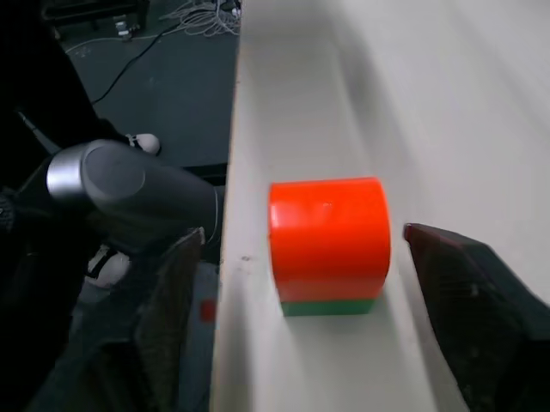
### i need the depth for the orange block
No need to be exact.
~9 cm

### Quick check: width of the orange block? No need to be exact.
~3 cm

